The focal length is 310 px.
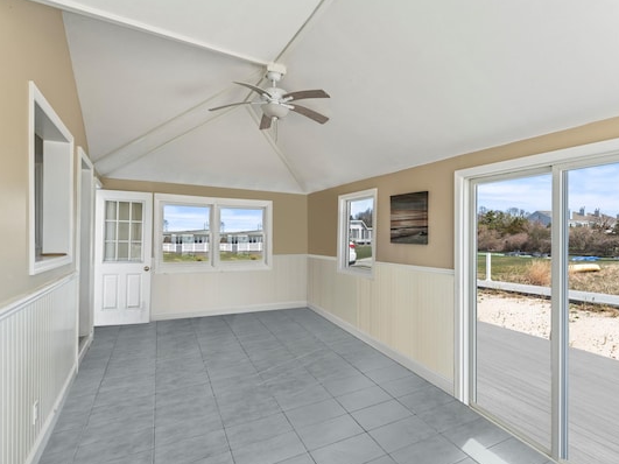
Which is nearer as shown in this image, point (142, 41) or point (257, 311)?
point (142, 41)

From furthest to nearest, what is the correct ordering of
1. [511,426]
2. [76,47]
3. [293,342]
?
[293,342]
[76,47]
[511,426]

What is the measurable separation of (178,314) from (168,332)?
2.46 ft

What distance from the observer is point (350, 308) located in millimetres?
4729

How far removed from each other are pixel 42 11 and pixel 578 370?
4.99 m

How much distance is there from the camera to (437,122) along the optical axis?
2.73m

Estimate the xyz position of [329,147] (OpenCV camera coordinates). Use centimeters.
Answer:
(28, -114, 425)

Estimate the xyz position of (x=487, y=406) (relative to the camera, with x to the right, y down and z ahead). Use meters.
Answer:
(1.55, 1.51, 2.64)

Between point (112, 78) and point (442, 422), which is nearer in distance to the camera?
point (442, 422)

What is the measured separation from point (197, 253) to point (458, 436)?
481 centimetres

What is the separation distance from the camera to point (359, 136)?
3.63 meters

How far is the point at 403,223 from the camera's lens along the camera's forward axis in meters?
3.62

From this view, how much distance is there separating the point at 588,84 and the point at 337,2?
5.51 ft

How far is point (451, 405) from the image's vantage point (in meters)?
2.71

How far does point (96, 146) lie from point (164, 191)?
133 centimetres

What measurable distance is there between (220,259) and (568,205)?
5.15 metres

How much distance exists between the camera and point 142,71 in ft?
10.2

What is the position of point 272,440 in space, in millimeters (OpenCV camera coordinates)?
(-265, 1514, 2284)

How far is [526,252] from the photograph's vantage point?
2432 mm

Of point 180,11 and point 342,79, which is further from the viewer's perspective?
point 342,79

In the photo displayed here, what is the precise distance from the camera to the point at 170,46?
2.76m

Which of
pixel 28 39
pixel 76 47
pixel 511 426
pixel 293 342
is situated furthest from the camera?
pixel 293 342

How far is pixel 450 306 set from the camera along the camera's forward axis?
116 inches
